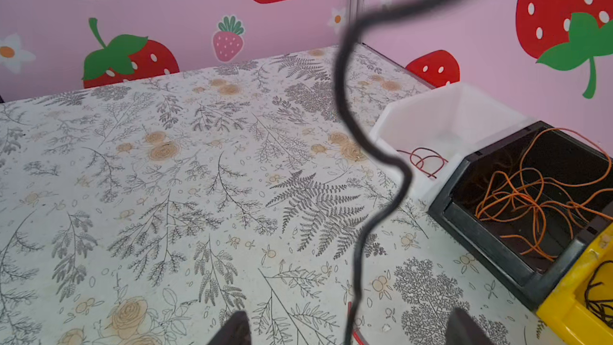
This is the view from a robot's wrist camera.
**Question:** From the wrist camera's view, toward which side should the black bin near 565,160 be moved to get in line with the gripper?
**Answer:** Left

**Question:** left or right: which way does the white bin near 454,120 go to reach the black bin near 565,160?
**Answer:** Right

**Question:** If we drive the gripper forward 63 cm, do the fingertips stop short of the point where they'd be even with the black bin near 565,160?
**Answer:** No

